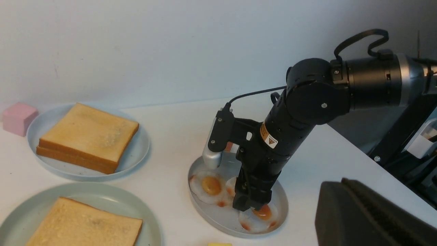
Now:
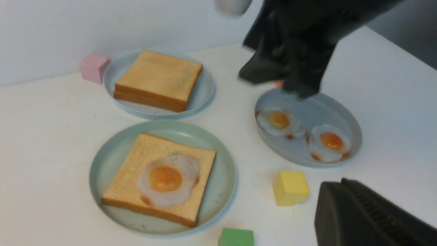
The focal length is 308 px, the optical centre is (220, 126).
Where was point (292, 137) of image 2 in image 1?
[223, 204]
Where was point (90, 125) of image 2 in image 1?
[2, 184]
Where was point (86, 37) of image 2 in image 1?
[14, 87]
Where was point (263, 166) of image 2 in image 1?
[192, 235]
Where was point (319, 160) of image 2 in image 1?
[248, 229]
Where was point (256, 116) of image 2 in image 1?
[190, 180]
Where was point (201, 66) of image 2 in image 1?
[137, 125]
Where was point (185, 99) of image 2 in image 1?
[115, 159]
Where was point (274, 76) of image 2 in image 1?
moved
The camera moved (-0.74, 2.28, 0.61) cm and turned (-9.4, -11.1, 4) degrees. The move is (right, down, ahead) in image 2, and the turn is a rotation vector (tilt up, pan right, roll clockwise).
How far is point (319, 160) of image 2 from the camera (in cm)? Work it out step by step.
In image 1: (248, 229)
Lens distortion: small
Corrected for the turn = (248, 229) rotated by (9.4, 11.1, -4) degrees = (313, 174)
Parallax in y = 174 - 160 = 14 px
Pixels from centre = 174 - 126 = 48 px
Depth = (focal length · move down - pixels from centre · move ahead) / parallax = (308 · 2.28 - 48 · 0.61) / 14 = (702.24 - 29.28) / 14 = 672.96 / 14 = 48.1 cm
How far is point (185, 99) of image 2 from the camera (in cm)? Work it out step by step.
In image 1: (115, 159)
Lens distortion: small
Corrected for the turn = (115, 159) rotated by (9.4, 11.1, -4) degrees = (179, 113)
Parallax in y = 113 - 99 = 14 px
Pixels from centre = 113 - 126 = -13 px
Depth = (focal length · move down - pixels from centre · move ahead) / parallax = (308 · 2.28 - (-13) · 0.61) / 14 = (702.24 - (-7.93)) / 14 = 710.17 / 14 = 50.7 cm
